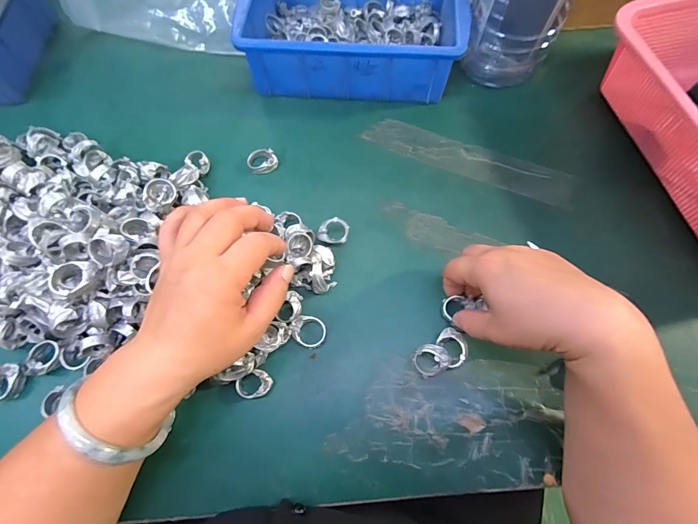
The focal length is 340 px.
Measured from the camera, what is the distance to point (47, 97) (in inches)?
16.47

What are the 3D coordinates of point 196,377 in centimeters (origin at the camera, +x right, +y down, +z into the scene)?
(-9.6, 7.2, 21.0)

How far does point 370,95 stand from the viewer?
39.6 cm

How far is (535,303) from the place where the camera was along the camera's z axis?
0.207m

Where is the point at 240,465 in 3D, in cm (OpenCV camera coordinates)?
(-8.7, 16.3, 26.9)

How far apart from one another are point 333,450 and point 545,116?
41.6 cm

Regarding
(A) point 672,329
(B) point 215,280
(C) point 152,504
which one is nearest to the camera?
(B) point 215,280

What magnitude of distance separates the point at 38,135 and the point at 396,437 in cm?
46.9

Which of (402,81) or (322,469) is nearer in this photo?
(322,469)

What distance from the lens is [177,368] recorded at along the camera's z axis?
0.665 ft

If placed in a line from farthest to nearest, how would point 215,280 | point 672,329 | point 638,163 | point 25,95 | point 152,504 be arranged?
point 25,95, point 638,163, point 672,329, point 152,504, point 215,280

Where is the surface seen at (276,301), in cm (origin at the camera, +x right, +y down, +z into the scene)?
(-5.2, 2.8, 23.8)

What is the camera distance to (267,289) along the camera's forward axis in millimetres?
236

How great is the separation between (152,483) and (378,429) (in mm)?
182

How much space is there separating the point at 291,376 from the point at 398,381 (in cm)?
9.2

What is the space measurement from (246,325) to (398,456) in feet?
0.532

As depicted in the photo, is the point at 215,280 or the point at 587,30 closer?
the point at 215,280

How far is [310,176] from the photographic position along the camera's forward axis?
0.364 m

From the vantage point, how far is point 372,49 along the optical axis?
0.346 metres

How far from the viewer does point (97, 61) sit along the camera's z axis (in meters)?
0.447

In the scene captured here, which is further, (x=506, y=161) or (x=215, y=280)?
(x=506, y=161)

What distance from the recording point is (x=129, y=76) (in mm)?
438

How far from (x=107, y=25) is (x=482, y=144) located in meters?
0.521
